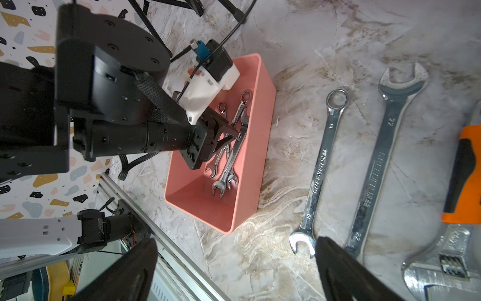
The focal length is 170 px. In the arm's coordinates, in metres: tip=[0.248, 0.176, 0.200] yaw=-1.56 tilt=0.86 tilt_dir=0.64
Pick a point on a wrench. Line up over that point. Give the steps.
Wrench: pixel (301, 235)
Spot straight below the gripper: (309, 210)
Offset right in the image ≈ -0.014 m
Offset up in the image ≈ -0.034 m
Image right, in the arm's axes = (cos(yaw), sin(yaw)) = (cos(-1.56), sin(-1.56)) = (0.011, -1.000)
Image up, in the arm's axes = (-sin(yaw), cos(yaw)) = (1.000, 0.011)
Move = offset right × image right + offset up × image up = -0.014 × (0.011, -1.000) + (-0.034) × (1.000, 0.011) = (-0.034, 0.014) m
Target = tip + move = (0.248, 0.176) + (-0.034, 0.014) = (0.214, 0.190) m
Distance to move = √((-0.034)² + 0.014²) = 0.037 m
Lined up before moving (within 0.02 m)? 0.037 ≥ 0.02, so no
